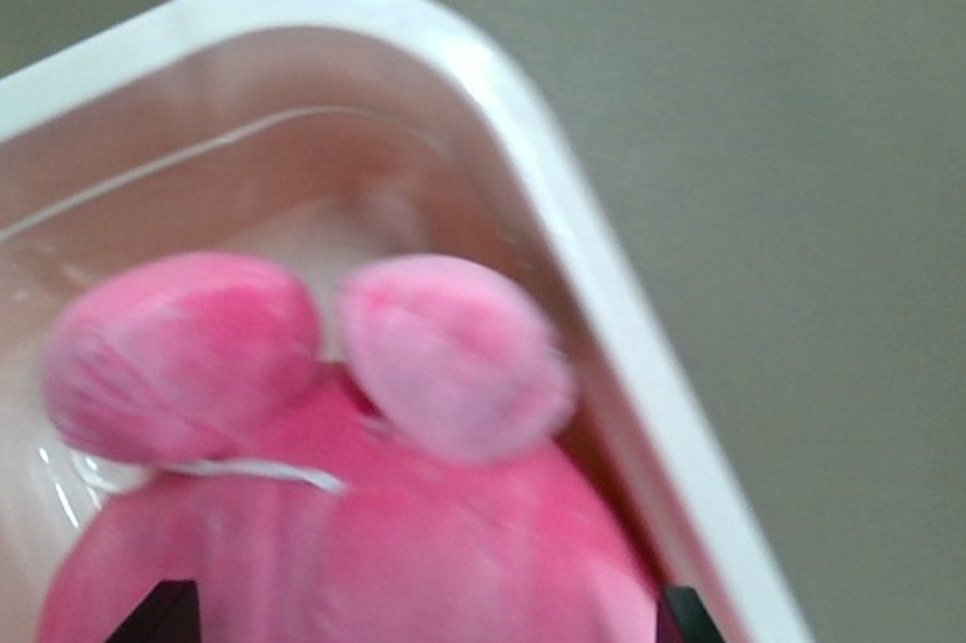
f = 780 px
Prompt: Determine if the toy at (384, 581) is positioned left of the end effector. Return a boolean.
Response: true

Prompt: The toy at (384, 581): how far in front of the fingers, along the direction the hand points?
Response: about 1.3 centimetres

